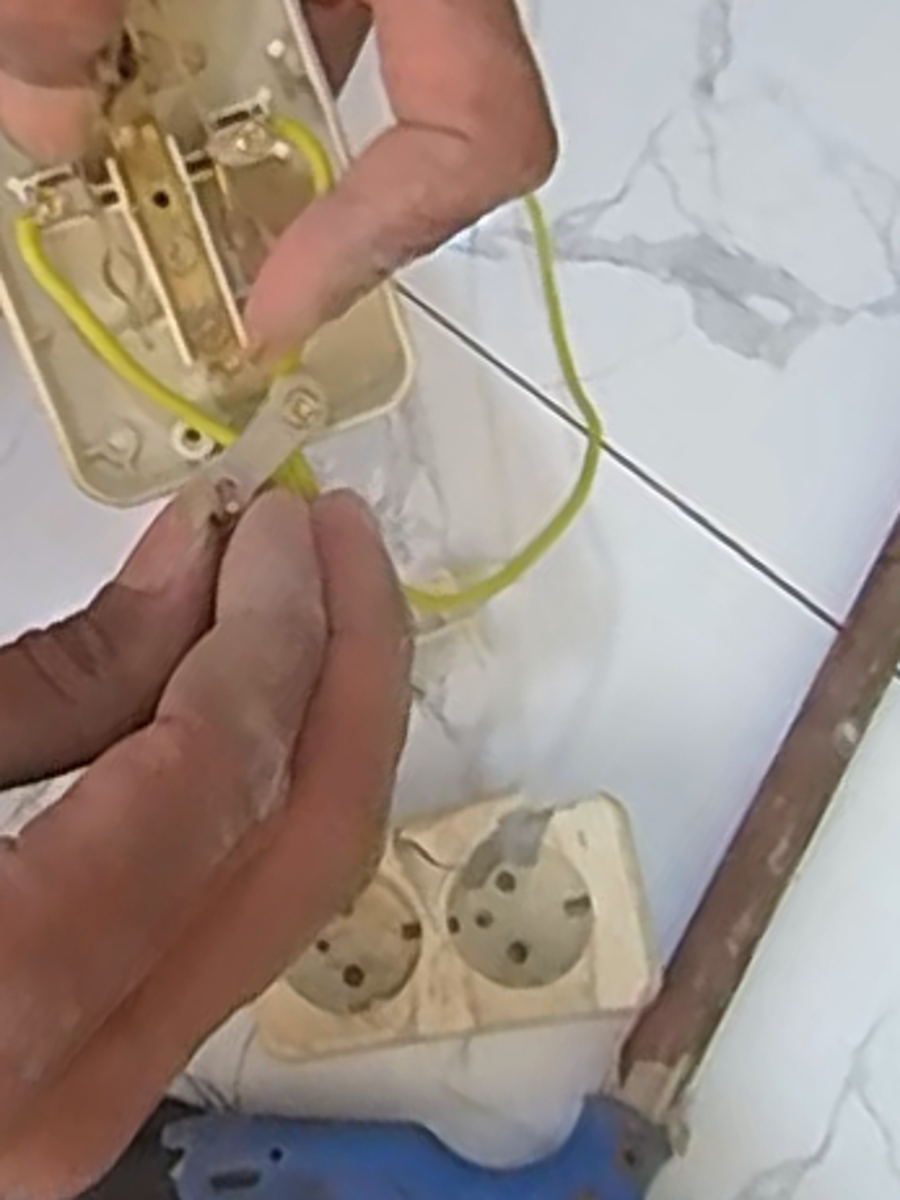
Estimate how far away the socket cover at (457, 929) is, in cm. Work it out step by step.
Edges: (256, 1004), (655, 964)
Real size ≈ 10.8 cm
Apparent size = √((655 - 256)² + (1004 - 964)²) = 401 px
Focal length ≈ 1490 px
Depth = focal length · real size / apparent size = 1490 · 10.8 / 401 = 40.1 cm
